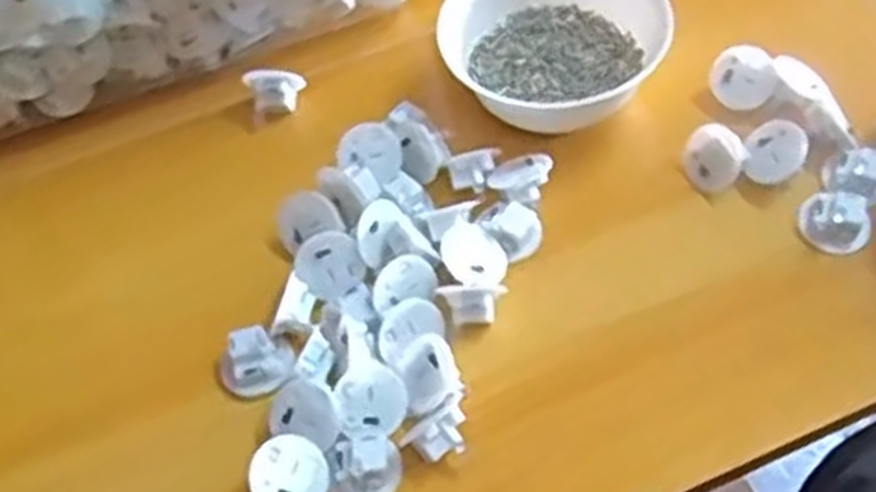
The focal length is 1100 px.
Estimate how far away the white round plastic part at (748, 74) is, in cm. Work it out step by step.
Opposite edges: (708, 78), (778, 78)
Real span ≈ 3.8 cm
Span in pixels = 778 - 708 = 70 px
Depth = focal length * real span / span in pixels = 1100 * 3.8 / 70 = 59.7 cm
